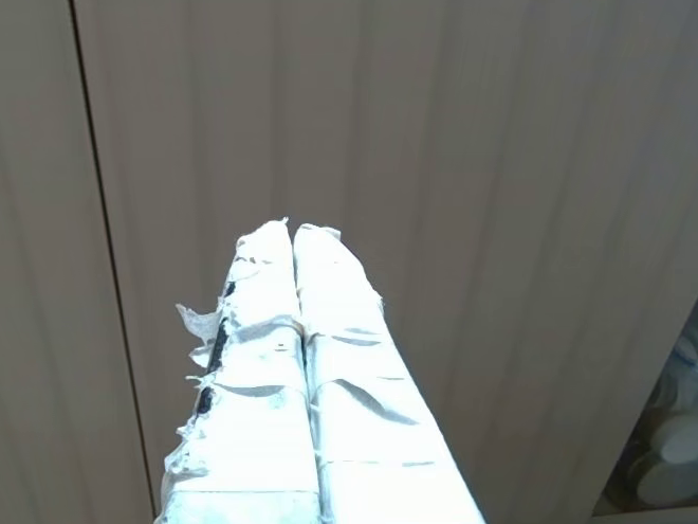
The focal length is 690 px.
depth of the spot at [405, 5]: 360 mm
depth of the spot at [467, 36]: 378 mm
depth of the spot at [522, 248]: 473 mm
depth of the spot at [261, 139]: 382 mm
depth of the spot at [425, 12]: 365 mm
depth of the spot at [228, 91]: 362 mm
